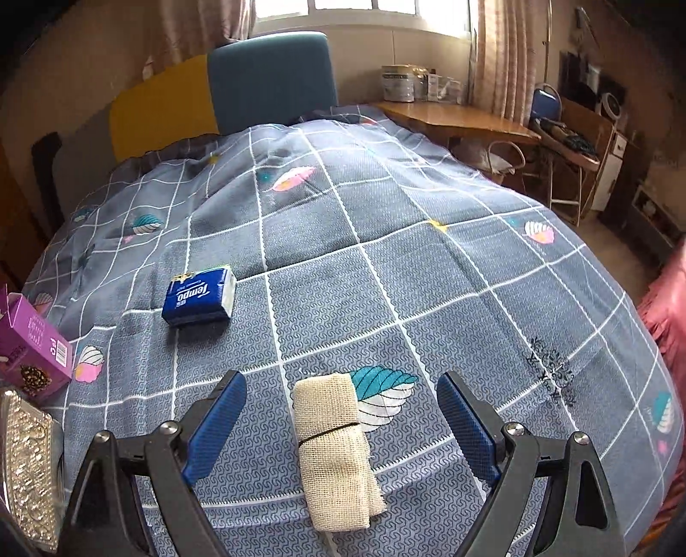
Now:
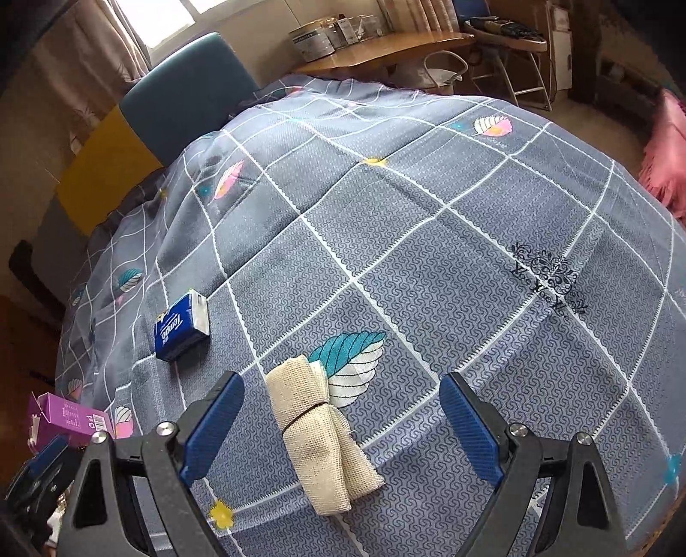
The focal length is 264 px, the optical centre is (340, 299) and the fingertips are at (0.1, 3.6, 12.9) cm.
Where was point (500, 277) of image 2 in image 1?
[518, 360]
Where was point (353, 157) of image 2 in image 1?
[421, 213]
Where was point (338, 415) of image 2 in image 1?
[365, 439]
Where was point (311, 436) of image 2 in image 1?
[340, 451]
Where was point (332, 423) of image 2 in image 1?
[362, 445]
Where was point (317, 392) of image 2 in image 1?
[355, 412]
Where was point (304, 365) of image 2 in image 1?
[349, 384]
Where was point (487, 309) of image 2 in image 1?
[503, 383]
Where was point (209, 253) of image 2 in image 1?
[252, 239]
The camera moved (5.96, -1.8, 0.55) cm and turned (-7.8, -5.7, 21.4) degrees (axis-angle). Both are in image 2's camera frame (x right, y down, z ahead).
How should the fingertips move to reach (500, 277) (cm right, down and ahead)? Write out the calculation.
Same point in image 1: (518, 360)
Lens distortion: too large to triangulate
Depth by eye ~ 16.6 cm
Right of the camera ~ 11.6 cm
Down from the camera ~ -1.6 cm
Offset = (right, down, depth) - fingertips = (11.6, -1.6, 16.6) - (0.1, 3.6, 12.9) = (11.5, -5.2, 3.7) cm
If I closed now, would that point be between the fingertips? no
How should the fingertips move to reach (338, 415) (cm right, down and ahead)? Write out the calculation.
Same point in image 1: (365, 439)
Lens distortion: too large to triangulate
Depth by eye ~ 15.0 cm
Right of the camera ~ -0.1 cm
Down from the camera ~ 7.1 cm
Offset = (right, down, depth) - fingertips = (-0.1, 7.1, 15.0) - (0.1, 3.6, 12.9) = (-0.2, 3.5, 2.1) cm
If I closed now, would that point be between the fingertips? no
